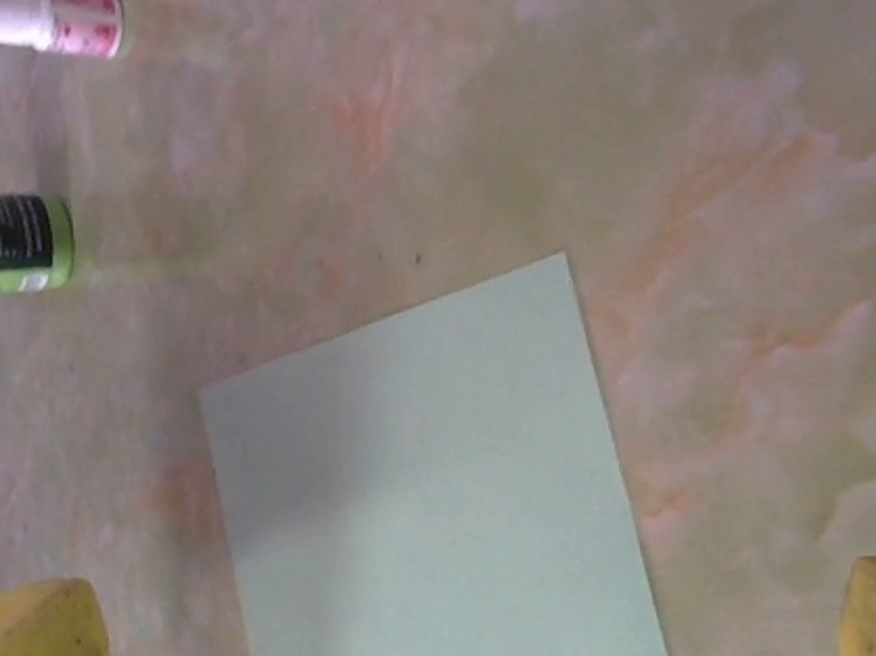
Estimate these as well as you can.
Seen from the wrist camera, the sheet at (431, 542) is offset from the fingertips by 0.9 centimetres left.
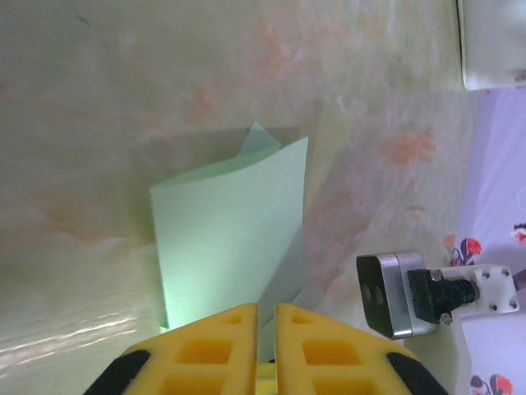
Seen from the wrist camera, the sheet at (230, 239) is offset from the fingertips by 1.7 centimetres left.
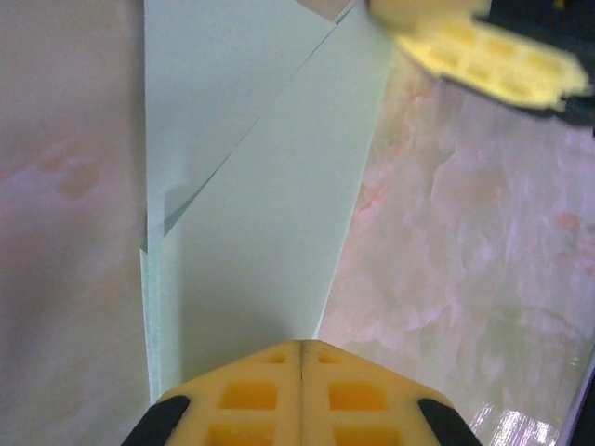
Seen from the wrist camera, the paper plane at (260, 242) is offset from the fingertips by 1.0 centimetres left.
